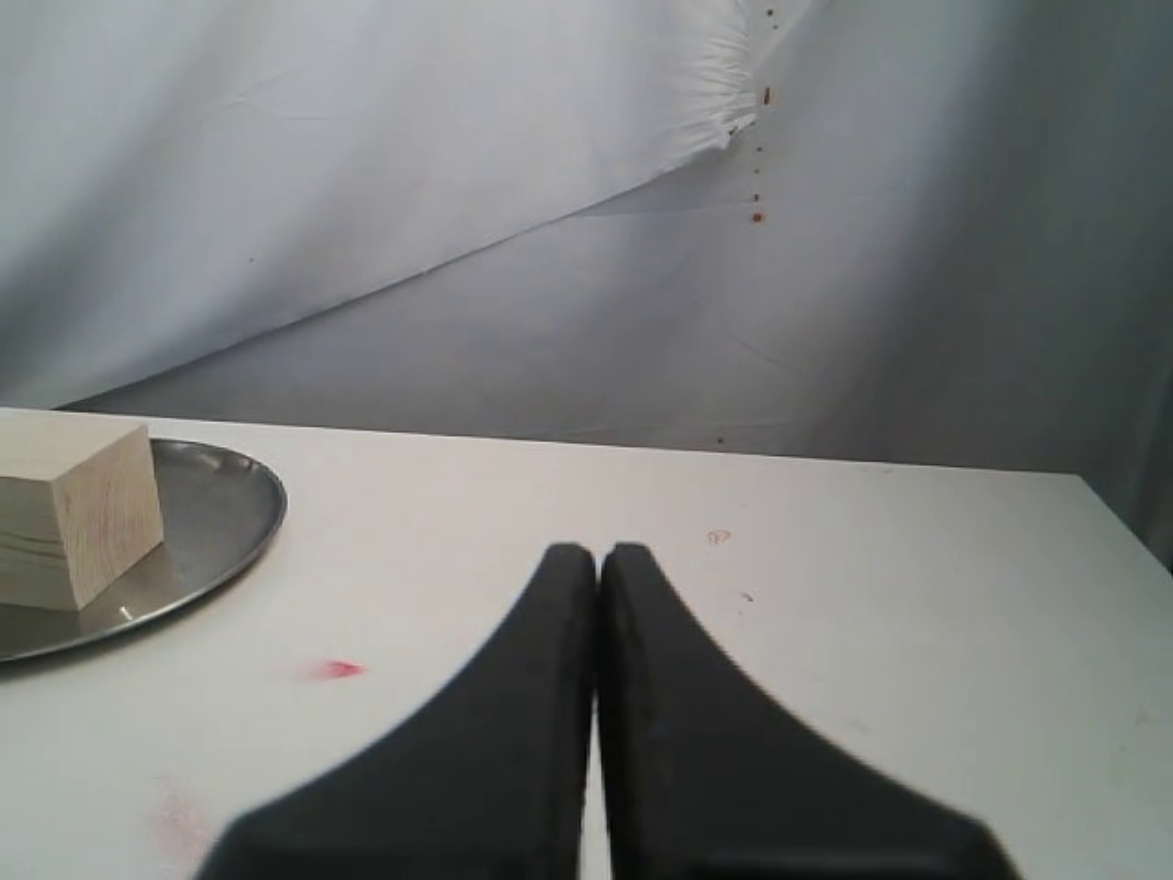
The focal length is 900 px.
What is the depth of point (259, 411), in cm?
101.9
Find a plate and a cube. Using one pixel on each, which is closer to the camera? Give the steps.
Plate: at (222, 499), depth ~ 60.4 cm
Cube: at (79, 494), depth ~ 47.8 cm
Depths: 47.8 < 60.4
Closer to the camera: cube
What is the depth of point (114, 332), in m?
0.985
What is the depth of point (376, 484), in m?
0.638
